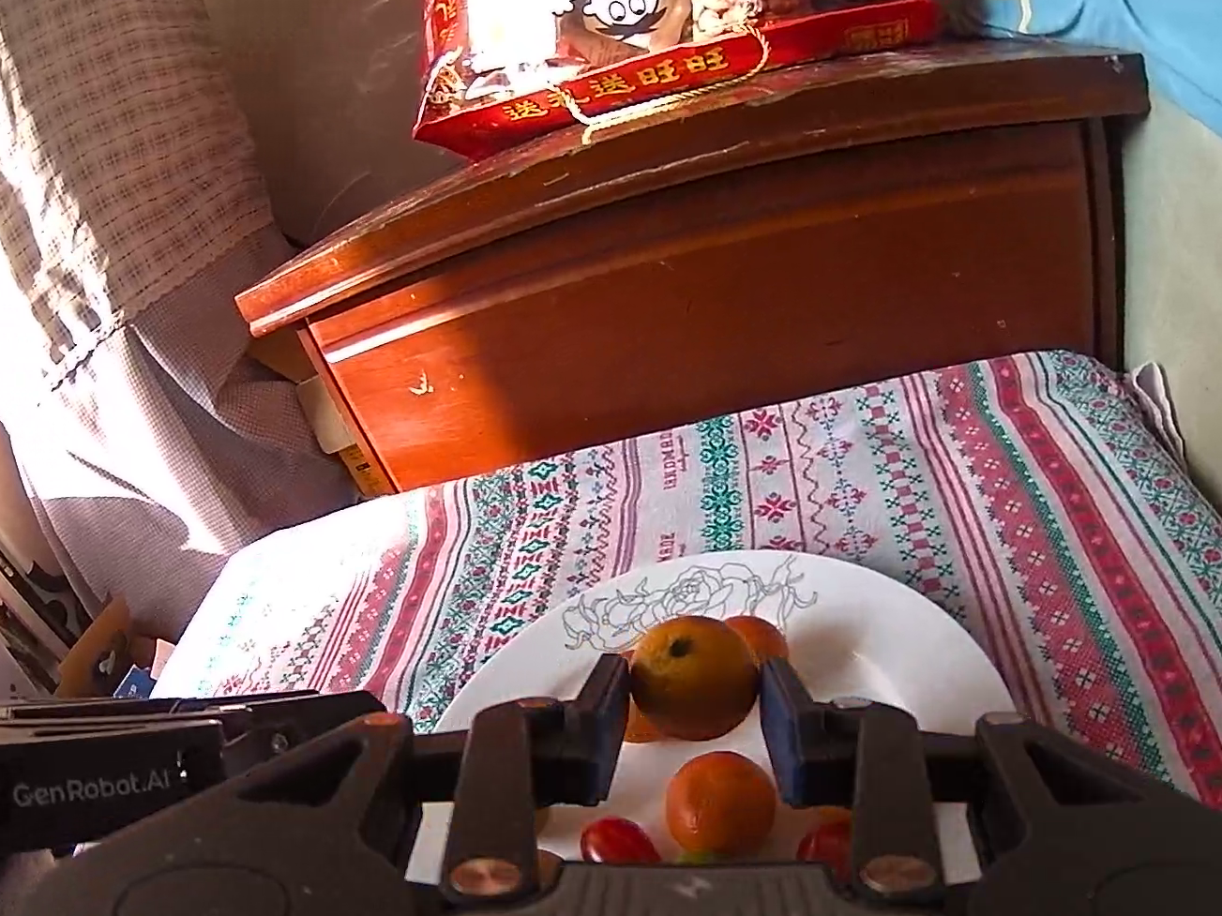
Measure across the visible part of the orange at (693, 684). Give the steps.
Actual size ~ 2.5 cm
Edge pixels: (693, 616), (693, 734)
Size in the image = 734 - 616 = 118 px
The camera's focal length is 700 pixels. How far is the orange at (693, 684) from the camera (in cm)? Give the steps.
Distance from the camera = focal length * actual size / size in the image = 700 * 2.5 / 118 = 14.8 cm
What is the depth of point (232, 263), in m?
0.52
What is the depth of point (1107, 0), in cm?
21.6
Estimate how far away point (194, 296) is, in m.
0.48
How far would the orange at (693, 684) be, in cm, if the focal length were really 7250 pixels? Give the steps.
Distance from the camera = focal length * actual size / size in the image = 7250 * 2.5 / 118 = 153.6 cm
